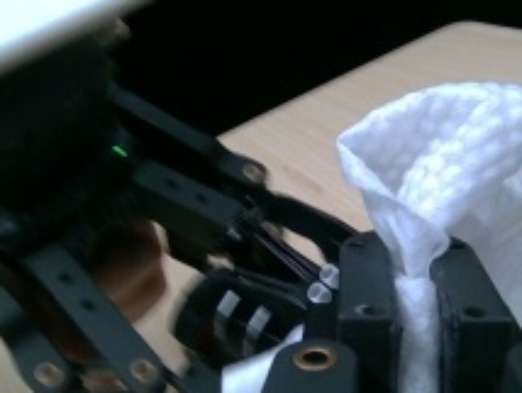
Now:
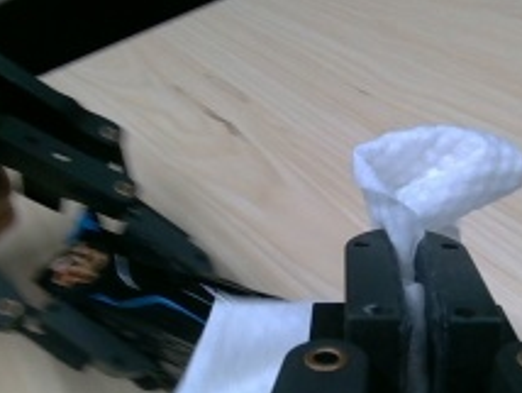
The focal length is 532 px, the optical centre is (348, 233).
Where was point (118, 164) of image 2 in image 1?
moved
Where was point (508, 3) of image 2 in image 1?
out of view
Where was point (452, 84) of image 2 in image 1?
hidden
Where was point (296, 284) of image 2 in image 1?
hidden
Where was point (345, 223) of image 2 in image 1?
hidden
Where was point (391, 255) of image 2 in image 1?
on the gripper
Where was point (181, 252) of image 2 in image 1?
moved
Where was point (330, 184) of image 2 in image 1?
hidden
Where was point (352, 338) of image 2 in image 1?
on the gripper
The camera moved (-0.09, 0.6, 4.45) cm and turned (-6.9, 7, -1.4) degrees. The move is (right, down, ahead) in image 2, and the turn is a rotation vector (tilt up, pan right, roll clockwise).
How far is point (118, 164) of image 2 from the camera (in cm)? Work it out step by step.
Match in image 1: it moved, so can't triangulate
Depth by eye ≈ 19.9 cm
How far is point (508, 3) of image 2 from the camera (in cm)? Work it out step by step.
Match in image 1: out of view, so can't triangulate
Depth by eye ≈ 40.3 cm
